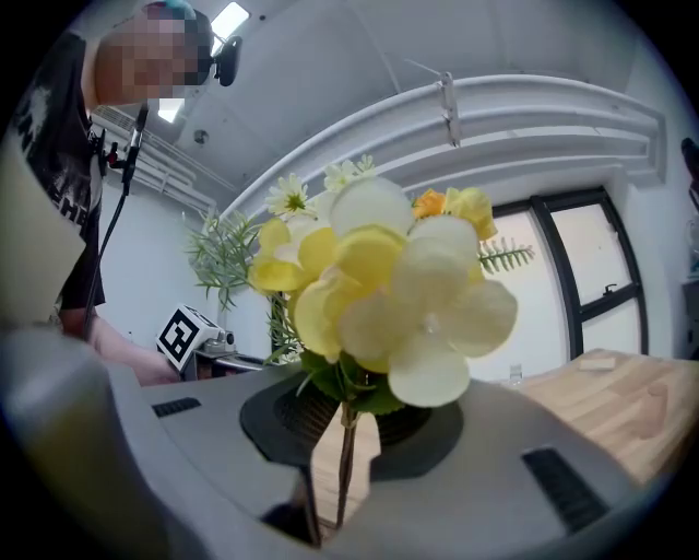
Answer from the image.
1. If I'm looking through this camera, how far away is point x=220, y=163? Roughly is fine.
167 cm, roughly.
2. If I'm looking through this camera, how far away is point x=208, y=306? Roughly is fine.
172 cm, roughly.
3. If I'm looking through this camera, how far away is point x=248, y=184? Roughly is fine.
203 cm, roughly.
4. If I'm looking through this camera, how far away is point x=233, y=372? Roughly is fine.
16 cm, roughly.
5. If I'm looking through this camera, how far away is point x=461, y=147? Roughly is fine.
73 cm, roughly.
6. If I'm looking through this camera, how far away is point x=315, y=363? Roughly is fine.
8 cm, roughly.
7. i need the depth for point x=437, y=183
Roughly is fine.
That's 90 cm.
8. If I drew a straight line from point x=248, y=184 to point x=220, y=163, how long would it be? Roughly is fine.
It comes to 52 cm.
